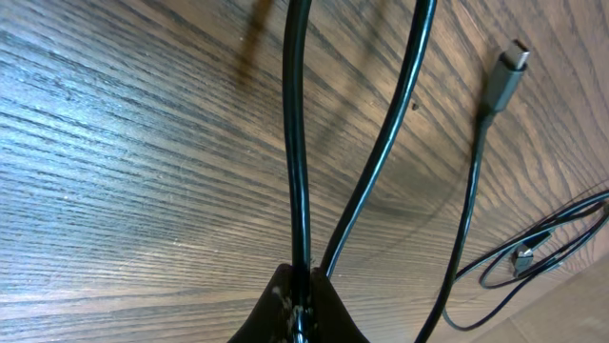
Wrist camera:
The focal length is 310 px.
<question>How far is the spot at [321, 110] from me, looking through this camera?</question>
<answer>10.9 centimeters.</answer>
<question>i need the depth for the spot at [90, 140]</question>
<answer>8.6 centimeters.</answer>
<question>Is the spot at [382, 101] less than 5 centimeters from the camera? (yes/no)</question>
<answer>No.</answer>
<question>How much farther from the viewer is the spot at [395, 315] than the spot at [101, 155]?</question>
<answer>22.0 centimeters.</answer>
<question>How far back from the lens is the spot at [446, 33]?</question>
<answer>10.6 centimeters.</answer>
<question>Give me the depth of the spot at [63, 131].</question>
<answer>8.2 centimeters.</answer>
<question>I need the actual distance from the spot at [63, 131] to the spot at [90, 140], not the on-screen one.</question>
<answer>0.7 centimeters.</answer>
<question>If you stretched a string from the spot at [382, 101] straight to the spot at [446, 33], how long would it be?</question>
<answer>3.1 centimeters.</answer>
